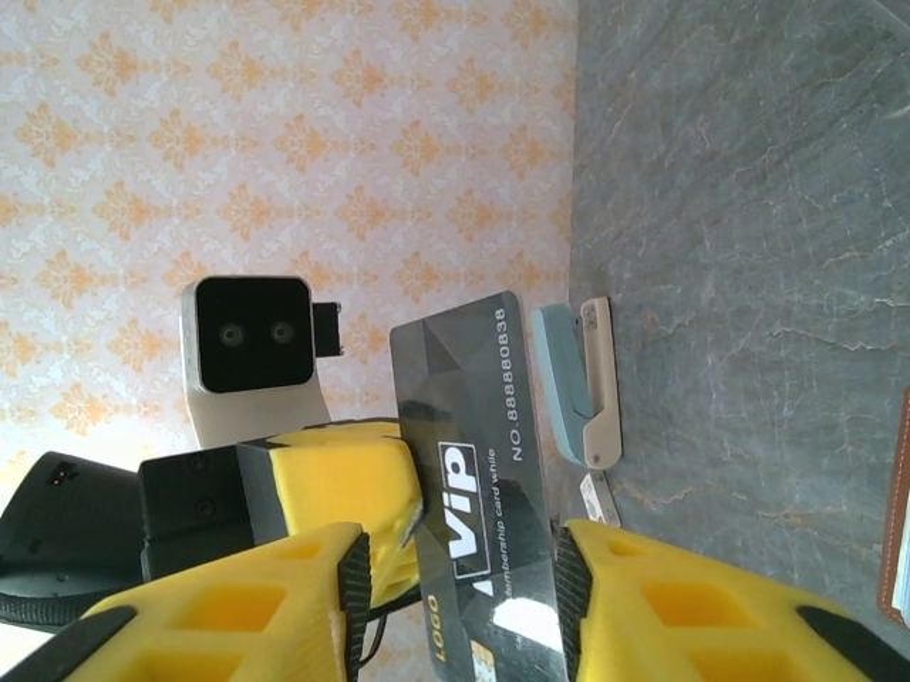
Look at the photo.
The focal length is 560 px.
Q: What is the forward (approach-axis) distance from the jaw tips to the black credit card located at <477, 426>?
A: 2.5 cm.
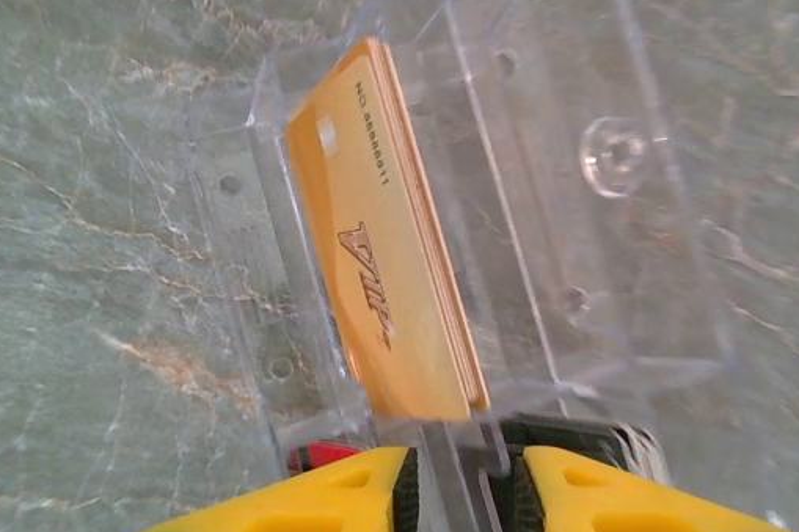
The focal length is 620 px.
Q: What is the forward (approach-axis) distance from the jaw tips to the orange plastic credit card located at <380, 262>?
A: 6.4 cm.
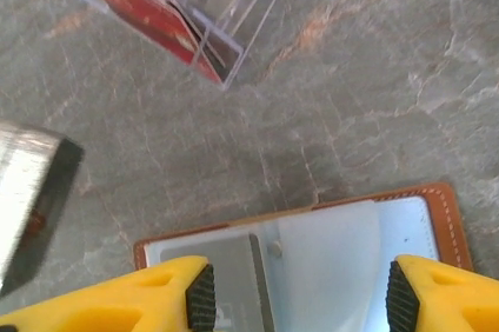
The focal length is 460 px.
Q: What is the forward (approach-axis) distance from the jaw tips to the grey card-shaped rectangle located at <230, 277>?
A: 8.0 cm.
